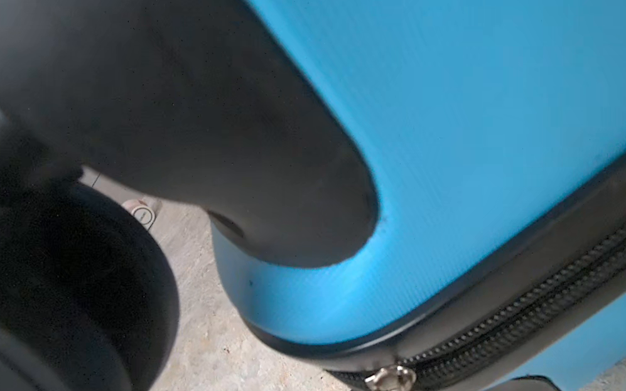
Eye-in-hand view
(1) How much farther into the scene does the point at (471, 270) lie than the point at (358, 72)?
(a) 53 mm
(b) 25 mm
Solution: b
(2) depth of the point at (468, 368)
(a) 62 mm
(b) 158 mm
(c) 99 mm
Solution: c
(3) I want to know how far the point at (151, 98) is from the camera.
(a) 136 mm
(b) 62 mm
(c) 295 mm
(d) 642 mm
Solution: b
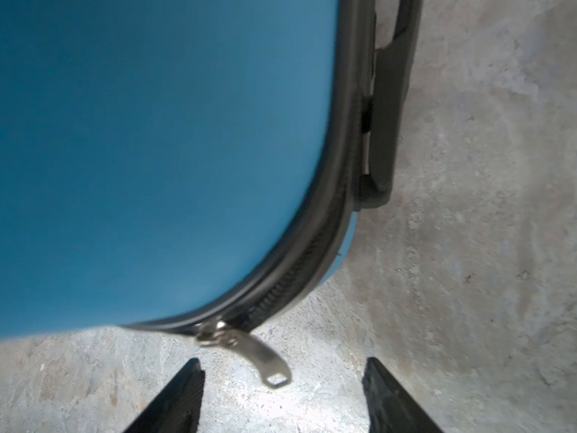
(4) depth of the point at (549, 209)
(a) 63 mm
(b) 269 mm
(c) 130 mm
Solution: c
(5) I want to know how far the point at (32, 416) is from the camera.
(a) 258 mm
(b) 154 mm
Solution: a
